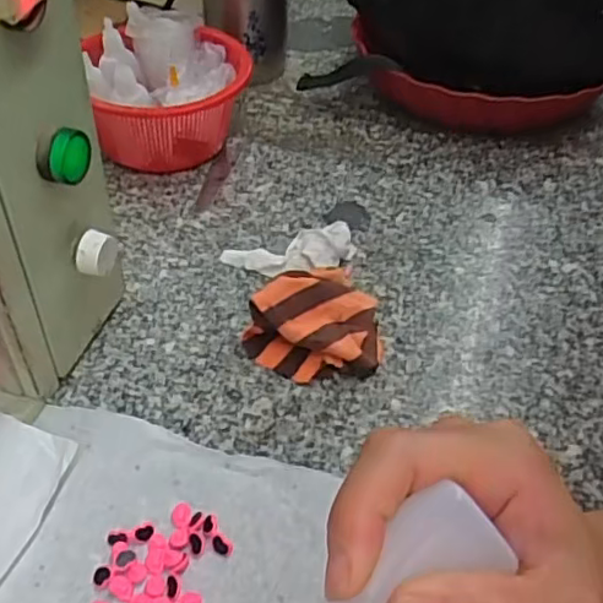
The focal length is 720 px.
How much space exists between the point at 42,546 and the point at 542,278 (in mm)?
379

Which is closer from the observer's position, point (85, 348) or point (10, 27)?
point (10, 27)

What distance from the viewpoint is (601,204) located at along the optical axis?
60.1 centimetres

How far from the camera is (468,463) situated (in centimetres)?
20.6

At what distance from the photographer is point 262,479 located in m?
0.396

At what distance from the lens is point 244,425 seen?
1.389ft

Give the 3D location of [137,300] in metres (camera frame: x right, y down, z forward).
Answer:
(-0.114, 0.000, 0.494)

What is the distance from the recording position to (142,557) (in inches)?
14.05

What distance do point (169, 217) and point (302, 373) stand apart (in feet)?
0.617

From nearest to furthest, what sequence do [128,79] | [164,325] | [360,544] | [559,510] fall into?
[360,544] < [559,510] < [164,325] < [128,79]

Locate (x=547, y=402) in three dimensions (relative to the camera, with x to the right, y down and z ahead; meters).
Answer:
(0.150, 0.063, 0.449)

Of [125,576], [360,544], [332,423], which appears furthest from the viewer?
[332,423]

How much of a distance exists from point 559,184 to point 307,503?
1.224 ft

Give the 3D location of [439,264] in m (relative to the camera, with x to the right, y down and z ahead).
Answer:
(0.100, -0.027, 0.537)

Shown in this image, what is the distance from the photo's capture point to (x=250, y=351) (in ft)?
1.516

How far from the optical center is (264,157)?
62.6cm

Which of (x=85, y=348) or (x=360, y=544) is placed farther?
(x=85, y=348)

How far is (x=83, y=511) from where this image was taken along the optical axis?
0.375 metres

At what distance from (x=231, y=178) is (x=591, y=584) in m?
0.460

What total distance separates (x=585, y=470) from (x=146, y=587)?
25.0cm

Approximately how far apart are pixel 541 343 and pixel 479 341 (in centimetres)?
4.0

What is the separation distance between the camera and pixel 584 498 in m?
0.403

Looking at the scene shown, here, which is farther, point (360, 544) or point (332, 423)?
point (332, 423)
